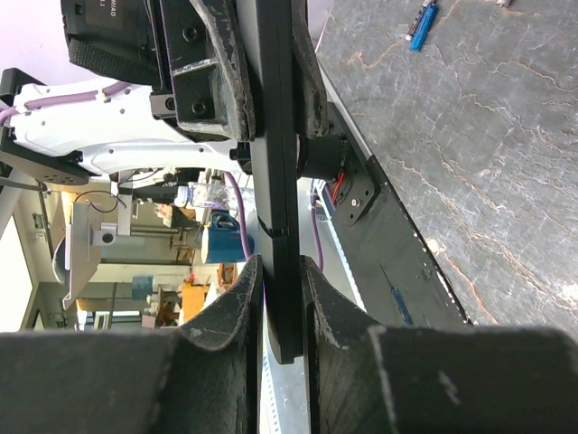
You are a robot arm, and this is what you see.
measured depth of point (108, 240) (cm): 81.8
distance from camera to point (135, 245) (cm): 473.6
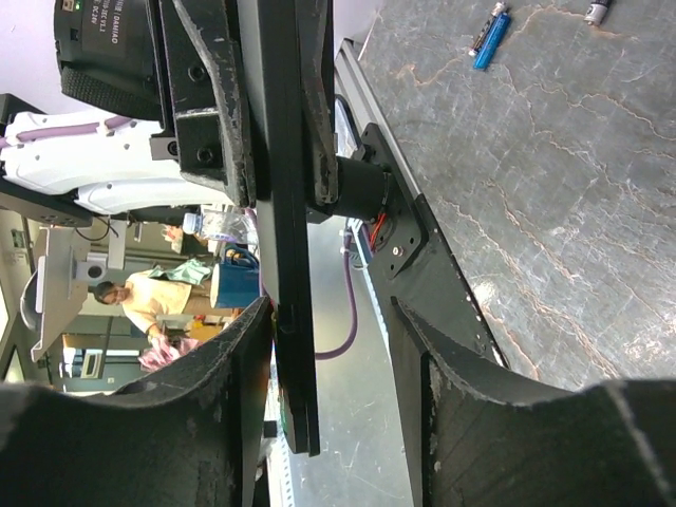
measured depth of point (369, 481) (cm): 42.7
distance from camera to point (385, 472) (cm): 40.3
